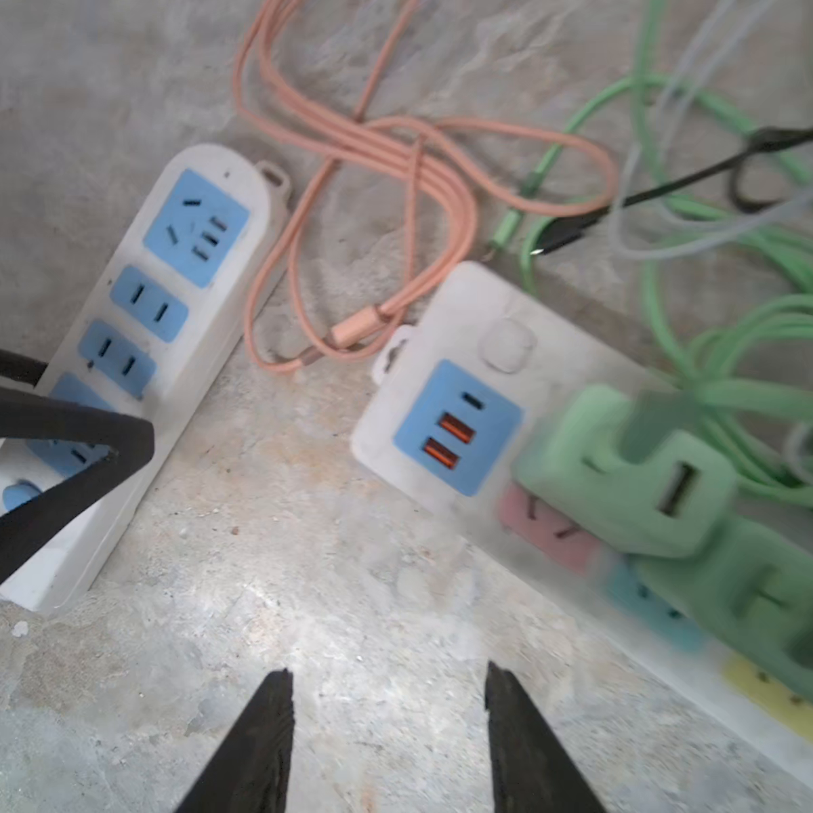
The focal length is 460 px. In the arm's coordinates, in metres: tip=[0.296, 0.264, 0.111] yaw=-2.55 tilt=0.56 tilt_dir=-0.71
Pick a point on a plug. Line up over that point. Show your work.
Plug: at (649, 503)
Spot straight below the gripper: (422, 584)
Error right in the image ≈ 0.063 m
Error up in the image ≈ 0.036 m
Image right, in the arm's axes = (cos(yaw), sin(yaw)) = (cos(-2.55), sin(-2.55)) = (-0.830, -0.558)
Image up, in the arm's axes = (-sin(yaw), cos(yaw)) = (0.558, -0.830)
Move = error right × image right + error up × image up = 0.063 × (-0.830, -0.558) + 0.036 × (0.558, -0.830) = (-0.032, -0.065) m
Target = tip + move = (0.296, 0.264) + (-0.032, -0.065) = (0.264, 0.199) m
Distance to move = √((-0.032)² + (-0.065)²) = 0.072 m
Lined up before moving (within 0.02 m)? 0.072 ≥ 0.02, so no
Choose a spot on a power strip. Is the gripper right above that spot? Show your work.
Power strip: at (138, 360)
Spot straight below the gripper: (422, 584)
Error right in the image ≈ -0.109 m
Error up in the image ≈ 0.085 m
Image right, in the arm's axes = (cos(yaw), sin(yaw)) = (cos(-2.55), sin(-2.55)) = (-0.830, -0.558)
Image up, in the arm's axes = (-sin(yaw), cos(yaw)) = (0.558, -0.830)
Move = error right × image right + error up × image up = -0.109 × (-0.830, -0.558) + 0.085 × (0.558, -0.830) = (0.138, -0.010) m
Target = tip + move = (0.296, 0.264) + (0.138, -0.010) = (0.434, 0.254) m
Distance to move = √(0.138² + (-0.010)²) = 0.138 m
Lined up (within 0.02 m)? 0.138 ≥ 0.02, so no
